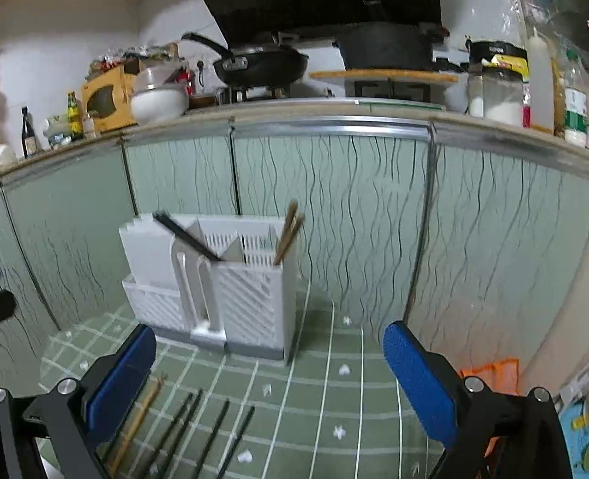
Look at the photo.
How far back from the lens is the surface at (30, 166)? around 49.6 cm
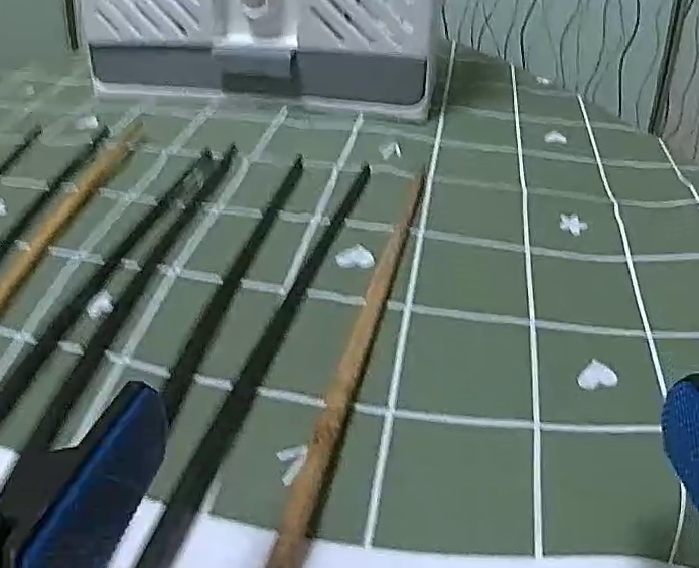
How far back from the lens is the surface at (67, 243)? around 26.6 cm
